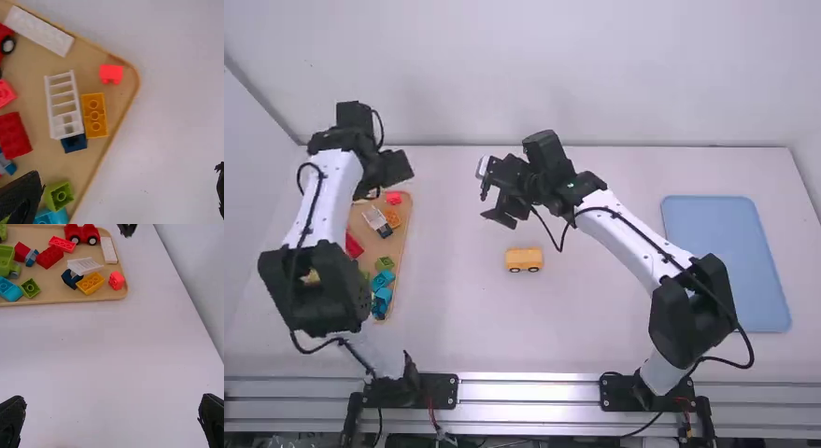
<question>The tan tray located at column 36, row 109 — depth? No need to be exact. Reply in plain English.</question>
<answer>The range from the camera to the tan tray located at column 36, row 109 is 29 cm.</answer>
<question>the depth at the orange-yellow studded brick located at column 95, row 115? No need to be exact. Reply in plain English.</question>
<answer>The distance between the camera and the orange-yellow studded brick located at column 95, row 115 comes out to 27 cm.</answer>
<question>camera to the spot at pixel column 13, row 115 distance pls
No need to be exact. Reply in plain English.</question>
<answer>In this image, the depth of the spot at pixel column 13, row 115 is roughly 28 cm.</answer>
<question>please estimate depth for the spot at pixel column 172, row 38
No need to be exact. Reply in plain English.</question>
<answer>The distance from the camera to the spot at pixel column 172, row 38 is 28 cm.</answer>
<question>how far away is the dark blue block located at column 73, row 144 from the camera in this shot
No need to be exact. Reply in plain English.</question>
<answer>The picture puts the dark blue block located at column 73, row 144 at a depth of 26 cm.</answer>
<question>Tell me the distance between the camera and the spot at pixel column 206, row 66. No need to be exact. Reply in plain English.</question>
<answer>In camera coordinates, the spot at pixel column 206, row 66 has a depth of 28 cm.</answer>
